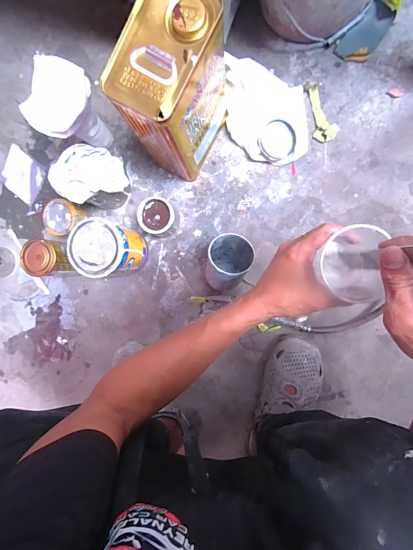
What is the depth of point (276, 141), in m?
0.537
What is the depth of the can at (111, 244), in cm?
54.3
